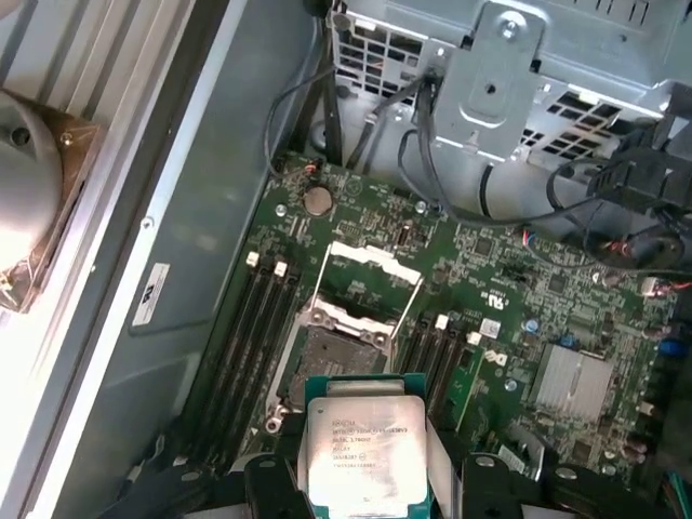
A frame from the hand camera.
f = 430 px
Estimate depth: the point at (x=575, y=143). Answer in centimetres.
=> That's 28.9 centimetres.
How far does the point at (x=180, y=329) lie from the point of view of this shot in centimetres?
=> Approximately 24.8 centimetres.
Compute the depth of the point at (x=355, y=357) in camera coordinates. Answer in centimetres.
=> Close to 29.9 centimetres.
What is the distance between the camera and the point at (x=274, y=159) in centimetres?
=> Estimated at 30.7 centimetres.
